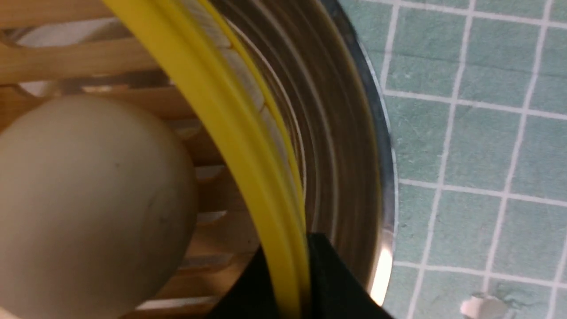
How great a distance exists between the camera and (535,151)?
217 millimetres

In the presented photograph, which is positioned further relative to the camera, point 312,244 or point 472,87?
point 472,87

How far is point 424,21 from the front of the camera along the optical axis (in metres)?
0.209

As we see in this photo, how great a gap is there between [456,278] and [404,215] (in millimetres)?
48

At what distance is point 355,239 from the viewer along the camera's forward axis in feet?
0.531

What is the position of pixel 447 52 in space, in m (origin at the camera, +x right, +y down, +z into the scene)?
(0.085, -0.059, 0.211)

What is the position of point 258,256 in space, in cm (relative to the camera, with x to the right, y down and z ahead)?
(-0.7, 2.3, 9.9)

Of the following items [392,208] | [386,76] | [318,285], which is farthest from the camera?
[386,76]

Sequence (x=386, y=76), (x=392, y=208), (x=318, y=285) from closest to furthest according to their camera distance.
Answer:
(x=318, y=285) < (x=392, y=208) < (x=386, y=76)

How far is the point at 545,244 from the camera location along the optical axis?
0.734 ft

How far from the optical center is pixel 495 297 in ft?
0.749

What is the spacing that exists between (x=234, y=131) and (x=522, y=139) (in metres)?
0.202

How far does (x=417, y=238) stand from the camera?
0.224 meters

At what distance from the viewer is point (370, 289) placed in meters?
0.157

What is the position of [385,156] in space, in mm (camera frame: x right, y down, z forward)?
(39, -3, 156)

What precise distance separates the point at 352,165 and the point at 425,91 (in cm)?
8.1

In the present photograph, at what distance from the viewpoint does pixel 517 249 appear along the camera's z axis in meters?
0.225

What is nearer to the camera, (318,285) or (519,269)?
(318,285)

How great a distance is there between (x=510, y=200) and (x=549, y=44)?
85mm

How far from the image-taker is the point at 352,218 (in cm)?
16.3

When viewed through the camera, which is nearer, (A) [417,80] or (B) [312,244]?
(B) [312,244]

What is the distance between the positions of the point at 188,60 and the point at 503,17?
202mm

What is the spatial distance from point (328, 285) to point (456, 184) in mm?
160
